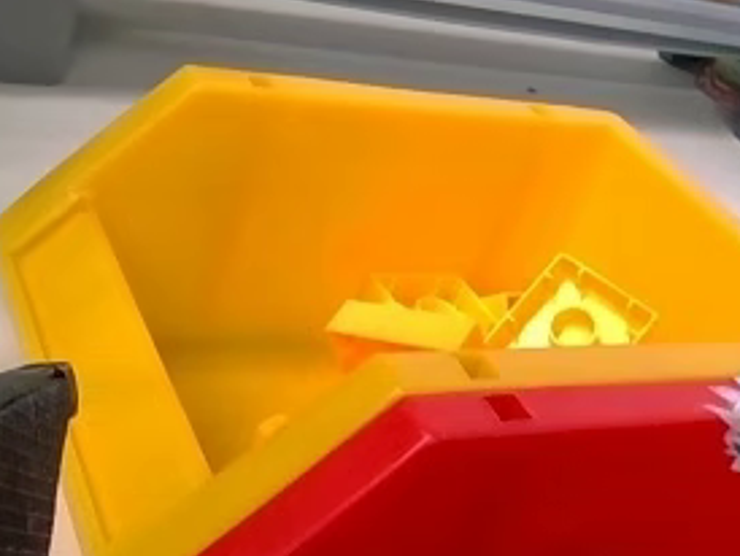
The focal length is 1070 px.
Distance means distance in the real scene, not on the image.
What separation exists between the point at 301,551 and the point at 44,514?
0.241ft

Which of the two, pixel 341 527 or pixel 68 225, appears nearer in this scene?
pixel 341 527

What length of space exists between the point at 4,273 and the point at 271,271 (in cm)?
6.7

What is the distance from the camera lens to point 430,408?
6.51 inches

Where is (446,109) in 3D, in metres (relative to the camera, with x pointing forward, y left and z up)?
(0.278, -0.020, 0.043)

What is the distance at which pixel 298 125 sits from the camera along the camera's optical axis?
10.07 inches

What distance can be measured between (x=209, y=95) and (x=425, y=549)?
117mm

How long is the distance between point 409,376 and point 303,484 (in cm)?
2.4

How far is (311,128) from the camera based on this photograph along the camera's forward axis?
0.26 meters

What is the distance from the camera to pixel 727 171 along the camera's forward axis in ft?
1.83

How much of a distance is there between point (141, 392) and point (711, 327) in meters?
0.14

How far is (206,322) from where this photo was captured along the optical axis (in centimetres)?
27.1

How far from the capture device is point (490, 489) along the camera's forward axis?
173mm

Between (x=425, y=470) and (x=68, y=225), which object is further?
(x=68, y=225)

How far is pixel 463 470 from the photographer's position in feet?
0.55

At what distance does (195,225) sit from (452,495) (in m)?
0.11

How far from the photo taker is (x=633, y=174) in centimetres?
29.4

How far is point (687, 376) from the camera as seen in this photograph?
19.9cm

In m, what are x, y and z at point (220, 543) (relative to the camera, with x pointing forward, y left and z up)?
(0.165, 0.023, -0.042)

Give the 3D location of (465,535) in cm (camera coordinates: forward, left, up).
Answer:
(17.7, -1.6, -4.3)
